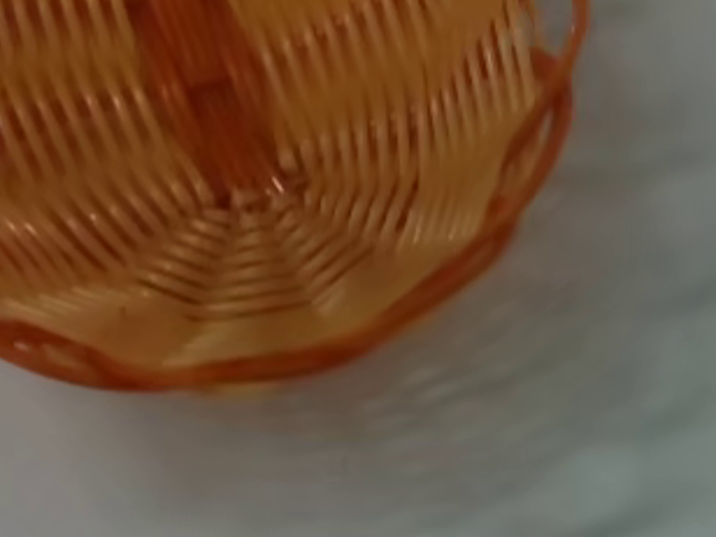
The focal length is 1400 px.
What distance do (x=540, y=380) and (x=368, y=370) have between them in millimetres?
29

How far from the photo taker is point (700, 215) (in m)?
0.246

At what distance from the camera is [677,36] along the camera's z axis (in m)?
0.263

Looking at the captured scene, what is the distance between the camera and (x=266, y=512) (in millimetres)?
229

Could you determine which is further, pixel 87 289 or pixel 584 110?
pixel 584 110

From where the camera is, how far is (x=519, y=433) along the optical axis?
0.756 ft

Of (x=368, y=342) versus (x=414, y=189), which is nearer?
(x=368, y=342)

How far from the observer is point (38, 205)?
0.789ft

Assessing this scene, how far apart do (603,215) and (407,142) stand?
37mm

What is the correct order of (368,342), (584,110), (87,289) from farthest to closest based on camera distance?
(584,110) > (87,289) > (368,342)

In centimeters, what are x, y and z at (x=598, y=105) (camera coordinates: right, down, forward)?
(4.4, -3.0, 25.8)

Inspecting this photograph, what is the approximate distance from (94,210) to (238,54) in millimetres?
40

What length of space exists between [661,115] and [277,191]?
0.071 metres

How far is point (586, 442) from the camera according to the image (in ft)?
0.750

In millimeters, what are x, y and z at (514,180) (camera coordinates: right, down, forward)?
(23, -13, 210)

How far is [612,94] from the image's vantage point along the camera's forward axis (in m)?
0.259

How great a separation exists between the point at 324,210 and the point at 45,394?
5.6cm

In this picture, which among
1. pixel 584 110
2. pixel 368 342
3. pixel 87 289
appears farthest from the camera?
pixel 584 110

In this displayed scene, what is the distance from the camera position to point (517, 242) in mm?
247

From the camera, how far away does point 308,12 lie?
0.846 feet

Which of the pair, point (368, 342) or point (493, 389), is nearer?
point (368, 342)

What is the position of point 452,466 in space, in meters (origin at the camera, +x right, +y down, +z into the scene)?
(0.015, 0.032, 0.229)

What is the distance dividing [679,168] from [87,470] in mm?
115
